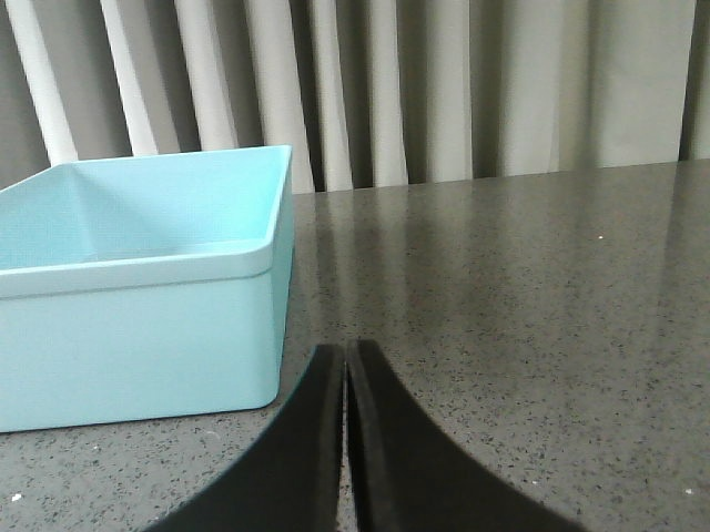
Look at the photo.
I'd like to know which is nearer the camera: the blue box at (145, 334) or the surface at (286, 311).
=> blue box at (145, 334)
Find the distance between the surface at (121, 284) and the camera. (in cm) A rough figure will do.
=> 27
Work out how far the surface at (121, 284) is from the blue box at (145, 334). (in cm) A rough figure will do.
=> 3
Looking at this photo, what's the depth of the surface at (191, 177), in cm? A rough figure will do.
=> 57
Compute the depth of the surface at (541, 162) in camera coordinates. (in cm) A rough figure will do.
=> 77
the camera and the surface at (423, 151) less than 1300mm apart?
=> yes
